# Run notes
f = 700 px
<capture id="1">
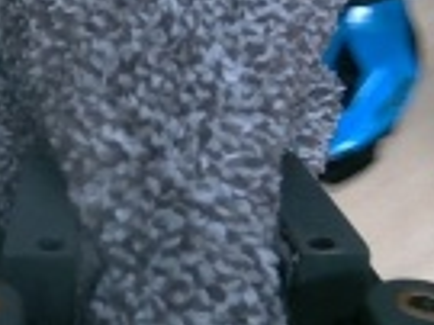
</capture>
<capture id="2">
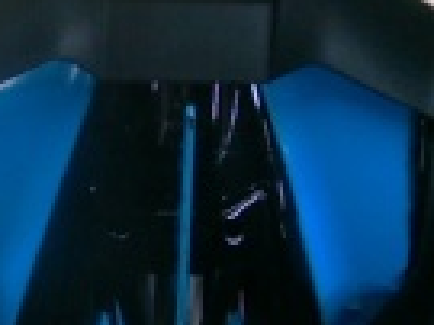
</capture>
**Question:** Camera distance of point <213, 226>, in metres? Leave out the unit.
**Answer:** 0.075

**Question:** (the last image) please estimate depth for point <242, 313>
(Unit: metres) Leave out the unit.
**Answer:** 0.077

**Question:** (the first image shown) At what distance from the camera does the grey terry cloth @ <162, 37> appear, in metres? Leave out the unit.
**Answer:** 0.070

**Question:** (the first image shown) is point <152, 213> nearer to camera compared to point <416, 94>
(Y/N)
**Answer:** Y

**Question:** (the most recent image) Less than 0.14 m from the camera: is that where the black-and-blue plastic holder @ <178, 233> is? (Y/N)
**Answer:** Y

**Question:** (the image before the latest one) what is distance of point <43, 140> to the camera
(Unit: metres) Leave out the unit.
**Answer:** 0.074

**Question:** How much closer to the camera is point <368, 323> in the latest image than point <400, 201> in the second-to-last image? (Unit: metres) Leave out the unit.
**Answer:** 0.105

